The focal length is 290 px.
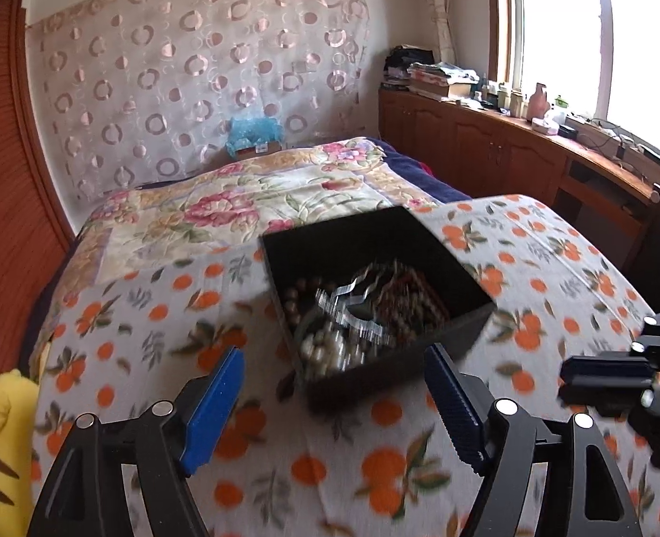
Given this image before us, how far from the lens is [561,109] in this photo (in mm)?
1008

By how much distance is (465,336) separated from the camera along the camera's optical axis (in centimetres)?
17.0

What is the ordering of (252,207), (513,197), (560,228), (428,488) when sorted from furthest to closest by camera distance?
(252,207) > (513,197) > (560,228) > (428,488)

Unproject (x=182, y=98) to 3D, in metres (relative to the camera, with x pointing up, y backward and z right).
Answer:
(1.087, -1.474, -0.947)

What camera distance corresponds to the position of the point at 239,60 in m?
1.486

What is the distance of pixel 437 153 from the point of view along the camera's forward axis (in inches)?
65.15

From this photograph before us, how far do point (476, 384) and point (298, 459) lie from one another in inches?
4.83

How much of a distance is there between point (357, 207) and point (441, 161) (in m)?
1.049

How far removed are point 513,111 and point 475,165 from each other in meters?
0.429

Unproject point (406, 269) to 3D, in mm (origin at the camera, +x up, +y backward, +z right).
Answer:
(-1, -242, 64)

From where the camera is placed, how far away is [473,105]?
1.336 metres

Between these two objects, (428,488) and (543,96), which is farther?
(543,96)

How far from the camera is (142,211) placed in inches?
40.01

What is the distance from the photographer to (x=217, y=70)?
1466 mm

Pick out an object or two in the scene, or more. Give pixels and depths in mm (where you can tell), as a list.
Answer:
- window (622, 43)
- big bed (250, 196): 1045 mm
- flowery blanket (221, 205): 1007 mm

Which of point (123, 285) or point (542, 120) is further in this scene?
point (542, 120)

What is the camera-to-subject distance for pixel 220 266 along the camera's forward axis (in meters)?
0.283

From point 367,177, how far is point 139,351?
1068 mm
